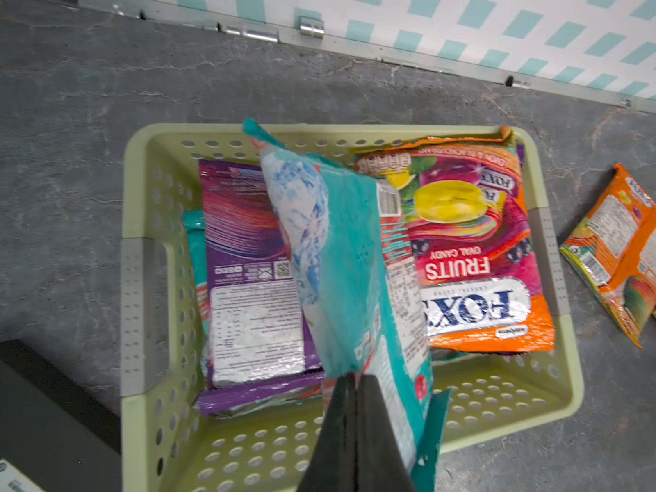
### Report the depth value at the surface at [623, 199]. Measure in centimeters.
About 30.0 centimetres

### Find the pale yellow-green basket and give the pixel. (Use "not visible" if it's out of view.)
[142, 170]

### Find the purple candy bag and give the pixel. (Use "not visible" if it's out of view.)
[248, 272]

